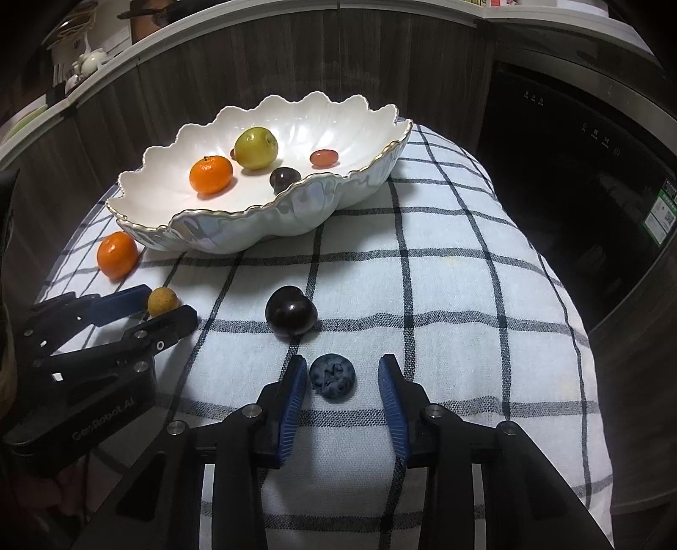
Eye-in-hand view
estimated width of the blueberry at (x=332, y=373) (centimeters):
2.1
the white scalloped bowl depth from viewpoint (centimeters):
20.1
